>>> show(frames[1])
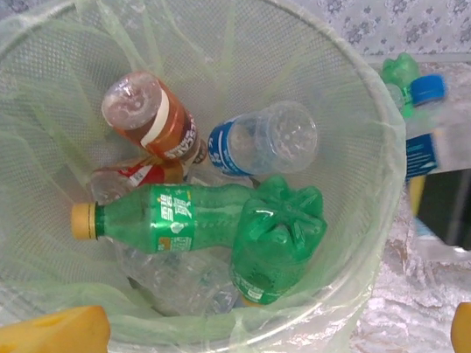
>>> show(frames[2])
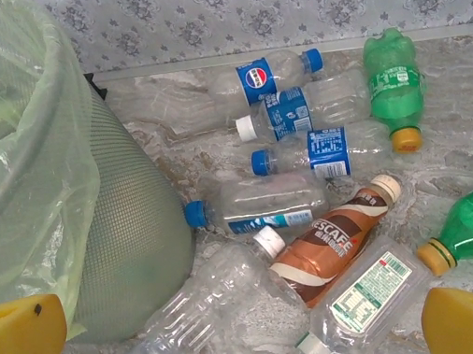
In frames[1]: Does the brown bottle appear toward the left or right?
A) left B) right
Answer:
A)
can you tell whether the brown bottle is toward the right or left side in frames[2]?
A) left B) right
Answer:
B)
